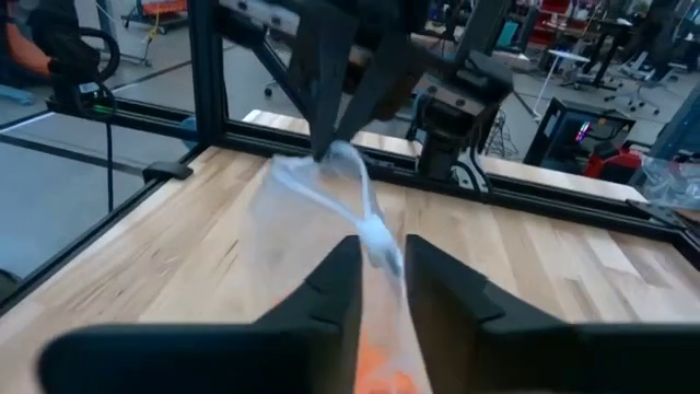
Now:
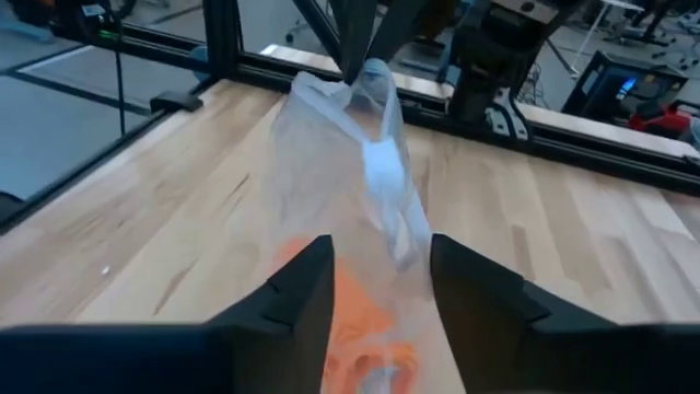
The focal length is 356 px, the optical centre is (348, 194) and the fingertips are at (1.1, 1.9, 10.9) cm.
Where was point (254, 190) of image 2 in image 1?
[242, 257]
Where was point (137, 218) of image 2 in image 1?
[135, 287]
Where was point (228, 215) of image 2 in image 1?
[221, 277]
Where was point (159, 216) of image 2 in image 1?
[155, 284]
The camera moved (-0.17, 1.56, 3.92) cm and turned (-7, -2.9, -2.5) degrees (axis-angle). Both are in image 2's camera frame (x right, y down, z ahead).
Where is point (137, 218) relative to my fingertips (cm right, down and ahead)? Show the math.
Match in image 1: (135, 287)
Lens distortion: small
Without the rotation = (135, 287) rotated by (7, 2.9, 2.5) degrees = (160, 231)
Shift in x = 160 − 137 = 23 px
Pixels from centre = 160 − 348 = -188 px
Depth = (focal length × move right − pixels from centre × move ahead) / shift = (356 × (-0.17) − (-188) × 3.92) / 23 = (-60.52 − (-736.96)) / 23 = 676.44 / 23 = 29.4 cm
Right of the camera ≈ -17.6 cm
Down from the camera ≈ 2.0 cm
Offset = (right, down, depth) − fingertips = (-17.6, 2.0, 29.4) − (1.1, 1.9, 10.9) = (-18.7, 0.1, 18.5) cm
Is that point where the fingertips would close? no
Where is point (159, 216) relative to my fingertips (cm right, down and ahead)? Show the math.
Match in image 1: (155, 284)
Lens distortion: small
Without the rotation = (155, 284) rotated by (7, 2.9, 2.5) degrees = (179, 230)
Shift in x = 179 − 159 = 20 px
Pixels from centre = 179 − 348 = -169 px
Depth = (focal length × move right − pixels from centre × move ahead) / shift = (356 × (-0.17) − (-169) × 3.92) / 20 = (-60.52 − (-662.48)) / 20 = 601.96 / 20 = 30.1 cm
Right of the camera ≈ -16.2 cm
Down from the camera ≈ 1.8 cm
Offset = (right, down, depth) − fingertips = (-16.2, 1.8, 30.1) − (1.1, 1.9, 10.9) = (-17.3, -0.1, 19.2) cm
Is that point where the fingertips would close? no
